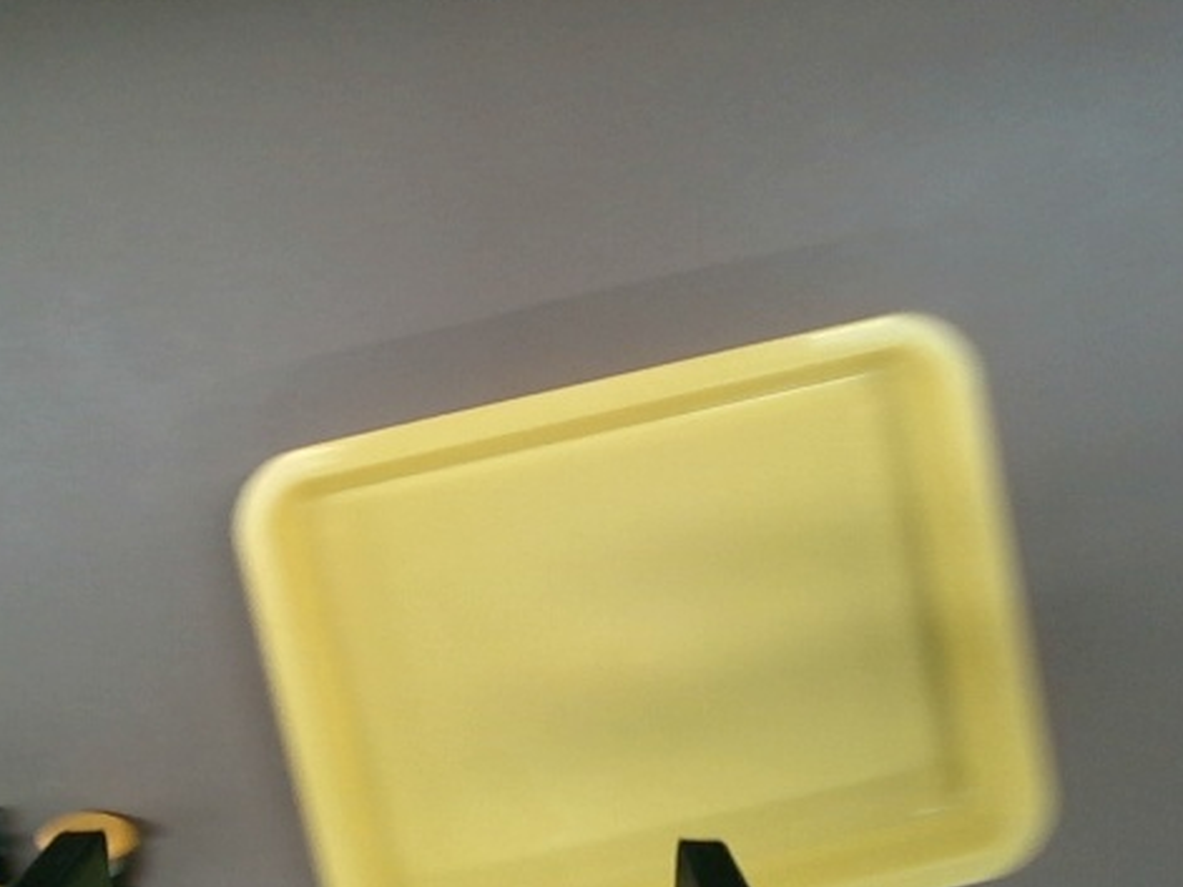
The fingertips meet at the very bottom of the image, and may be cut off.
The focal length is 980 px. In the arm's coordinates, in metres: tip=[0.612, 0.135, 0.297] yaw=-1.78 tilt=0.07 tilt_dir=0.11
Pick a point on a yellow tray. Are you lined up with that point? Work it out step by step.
Yellow tray: pixel (594, 624)
Going straight down, the gripper lands at: (453, 602)
Gap right in the picture ~ 0.067 m
Gap up in the picture ~ -0.011 m
Picture right, in the arm's axes = (cos(yaw), sin(yaw)) = (cos(-1.78), sin(-1.78)) = (-0.208, -0.978)
Picture up, in the arm's axes = (-sin(yaw), cos(yaw)) = (0.978, -0.208)
Move = gap right * picture right + gap up * picture up = 0.067 * (-0.208, -0.978) + (-0.011) * (0.978, -0.208) = (-0.025, -0.063) m
Goal = tip + move = (0.612, 0.135) + (-0.025, -0.063) = (0.587, 0.072) m
Distance to move = sqrt((-0.025)**2 + (-0.063)**2) = 0.068 m
Lined up (within 0.02 m)? 0.068 >= 0.02, so no
